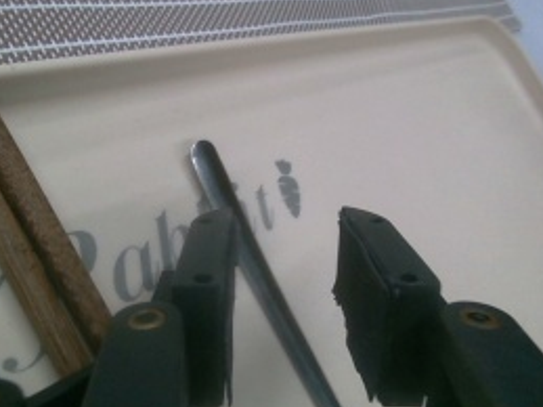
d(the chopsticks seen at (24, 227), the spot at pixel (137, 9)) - 86mm
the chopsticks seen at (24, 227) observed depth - 92mm
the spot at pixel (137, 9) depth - 144mm
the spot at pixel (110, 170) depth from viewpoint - 112mm
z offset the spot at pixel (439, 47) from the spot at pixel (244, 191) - 129mm
